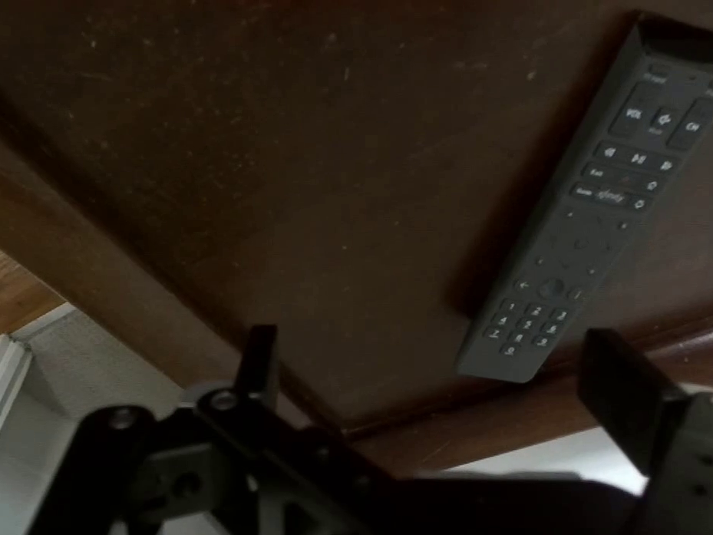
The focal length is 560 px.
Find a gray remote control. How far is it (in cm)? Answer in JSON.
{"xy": [566, 231], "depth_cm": 24.2}
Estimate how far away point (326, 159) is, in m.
0.240
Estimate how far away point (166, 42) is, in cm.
20.5
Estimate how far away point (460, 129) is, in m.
0.232
